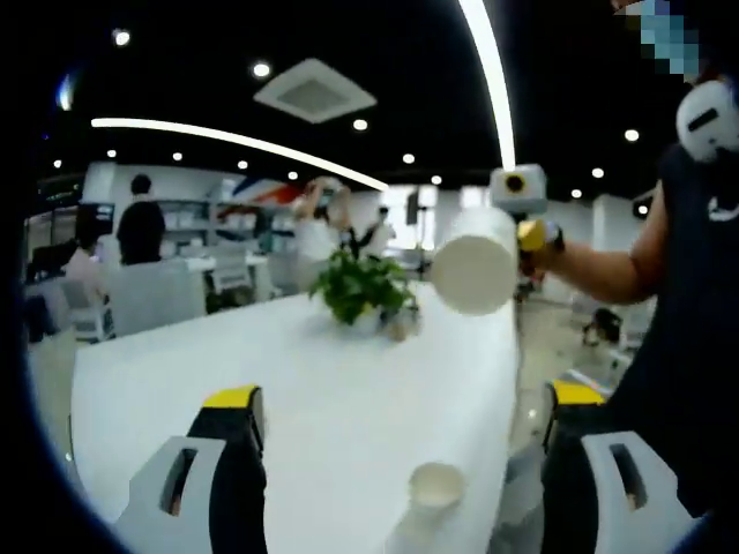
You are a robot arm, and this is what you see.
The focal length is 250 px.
**Question:** Is the cup at column 437, row 486 nearer to the point the photo was taken from than the table at column 346, row 381? Reply YES or NO.
**Answer:** YES

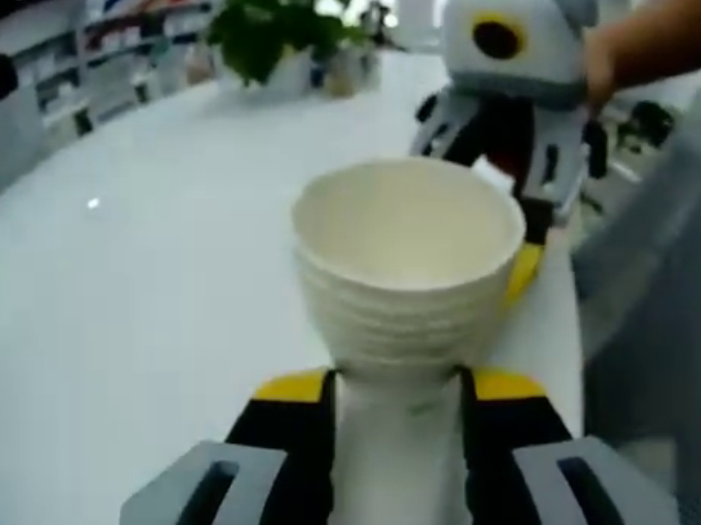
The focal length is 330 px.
**Question:** Is the white table at column 123, row 300 nearer to the point the photo was taken from than pixel column 251, row 161? Reply YES or NO.
**Answer:** YES

